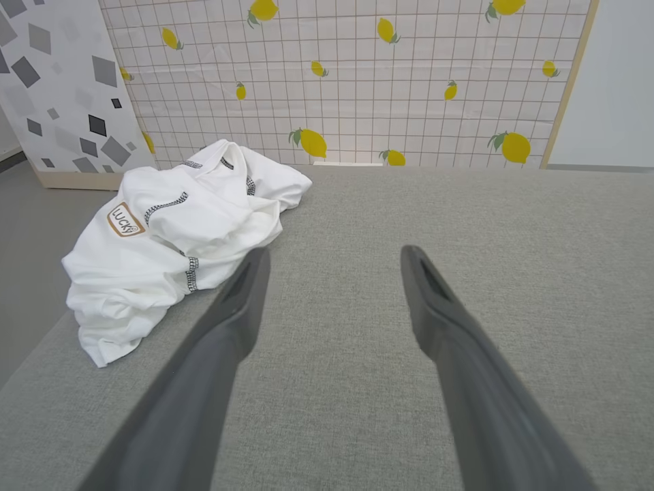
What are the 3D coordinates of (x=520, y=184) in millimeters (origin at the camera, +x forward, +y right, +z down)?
(438, 257, -82)

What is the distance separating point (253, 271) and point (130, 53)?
44.43 inches

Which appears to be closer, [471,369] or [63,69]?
[471,369]

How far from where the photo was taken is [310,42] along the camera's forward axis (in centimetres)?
84.0

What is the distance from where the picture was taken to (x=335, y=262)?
0.327 meters

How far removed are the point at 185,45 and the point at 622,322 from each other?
1074mm

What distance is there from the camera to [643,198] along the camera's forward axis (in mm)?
399

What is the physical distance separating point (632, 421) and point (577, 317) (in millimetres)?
78

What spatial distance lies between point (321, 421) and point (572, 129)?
4.067 ft

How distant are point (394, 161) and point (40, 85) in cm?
116.0

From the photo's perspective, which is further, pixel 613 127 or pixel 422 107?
pixel 613 127

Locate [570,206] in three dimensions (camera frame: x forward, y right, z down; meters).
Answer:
(0.387, 0.287, -0.046)

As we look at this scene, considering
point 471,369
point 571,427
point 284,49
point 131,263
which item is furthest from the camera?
point 284,49

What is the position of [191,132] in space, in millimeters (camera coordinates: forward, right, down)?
(1040, -436, -363)

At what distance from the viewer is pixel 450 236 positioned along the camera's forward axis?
13.64 inches

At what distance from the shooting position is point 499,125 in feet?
2.952

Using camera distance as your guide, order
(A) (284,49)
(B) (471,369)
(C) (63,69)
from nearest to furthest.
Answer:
(B) (471,369)
(A) (284,49)
(C) (63,69)

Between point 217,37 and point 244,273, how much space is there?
0.987m

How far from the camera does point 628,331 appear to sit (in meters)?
0.251

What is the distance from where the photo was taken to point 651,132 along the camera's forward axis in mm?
1012

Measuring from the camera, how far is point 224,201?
0.304 m

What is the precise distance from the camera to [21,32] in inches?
35.48

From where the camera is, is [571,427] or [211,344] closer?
[211,344]
